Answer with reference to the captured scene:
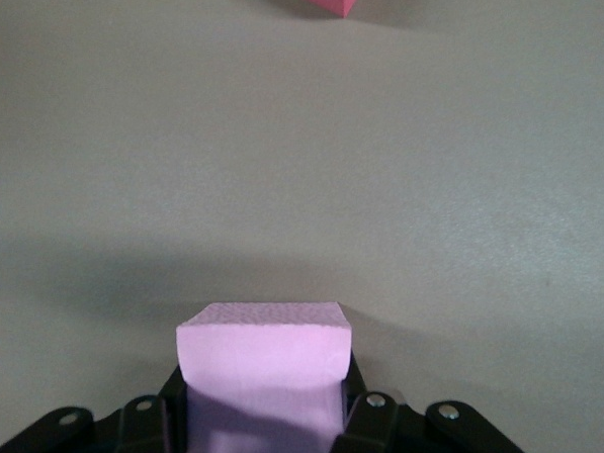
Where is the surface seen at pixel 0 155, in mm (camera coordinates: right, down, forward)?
(-168, -40, 213)

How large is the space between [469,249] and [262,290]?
0.099 metres

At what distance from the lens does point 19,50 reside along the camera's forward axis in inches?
8.53

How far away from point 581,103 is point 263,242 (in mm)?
161

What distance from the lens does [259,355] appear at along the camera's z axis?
0.124 m

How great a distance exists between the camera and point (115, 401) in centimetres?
19.3

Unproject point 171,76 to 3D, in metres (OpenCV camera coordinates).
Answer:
(-0.069, -0.080, 0.204)

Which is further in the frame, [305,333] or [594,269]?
[594,269]

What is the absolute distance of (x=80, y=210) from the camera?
8.04 inches

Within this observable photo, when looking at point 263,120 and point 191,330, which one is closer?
point 191,330

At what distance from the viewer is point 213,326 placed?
125mm

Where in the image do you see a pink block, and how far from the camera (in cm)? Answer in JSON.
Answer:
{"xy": [264, 351], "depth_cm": 12.4}

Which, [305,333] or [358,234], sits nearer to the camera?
[305,333]

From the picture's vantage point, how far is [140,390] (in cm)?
19.2

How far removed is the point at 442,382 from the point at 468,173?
0.317ft

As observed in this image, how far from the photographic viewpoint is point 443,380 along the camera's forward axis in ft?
0.581

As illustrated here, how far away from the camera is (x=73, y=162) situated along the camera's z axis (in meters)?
0.207

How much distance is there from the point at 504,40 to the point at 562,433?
179 millimetres
